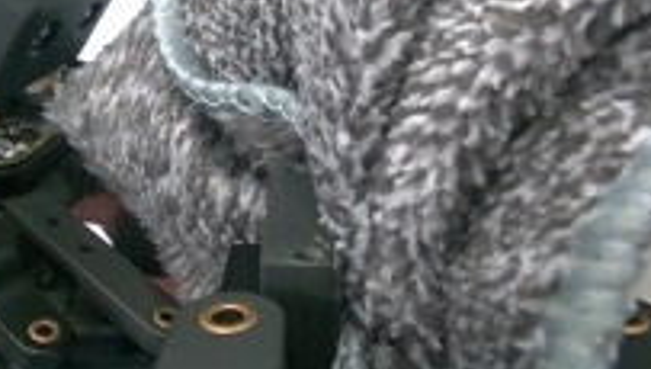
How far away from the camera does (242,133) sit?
0.095 metres

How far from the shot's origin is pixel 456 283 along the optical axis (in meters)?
0.068

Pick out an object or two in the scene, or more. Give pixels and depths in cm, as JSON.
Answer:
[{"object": "hat", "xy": [546, 24], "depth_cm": 6.1}]

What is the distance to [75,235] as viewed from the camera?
14.0 centimetres

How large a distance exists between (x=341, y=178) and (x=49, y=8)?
10.0 cm

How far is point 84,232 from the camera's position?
0.141m

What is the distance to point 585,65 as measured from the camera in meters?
0.064

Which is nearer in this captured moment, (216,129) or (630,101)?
(630,101)

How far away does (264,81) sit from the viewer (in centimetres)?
9.1

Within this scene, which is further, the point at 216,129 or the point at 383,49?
the point at 216,129

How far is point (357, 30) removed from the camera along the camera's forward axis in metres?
0.070

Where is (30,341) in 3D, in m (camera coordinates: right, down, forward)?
(-0.052, 0.028, 0.124)

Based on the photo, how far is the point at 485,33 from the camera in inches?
2.48

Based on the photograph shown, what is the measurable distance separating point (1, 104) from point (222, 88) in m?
0.091

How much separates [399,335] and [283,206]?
0.024 m

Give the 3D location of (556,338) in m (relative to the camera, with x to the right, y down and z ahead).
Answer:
(0.020, 0.014, 0.062)

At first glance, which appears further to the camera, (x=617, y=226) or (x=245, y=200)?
(x=245, y=200)

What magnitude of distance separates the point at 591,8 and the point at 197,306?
0.049 m
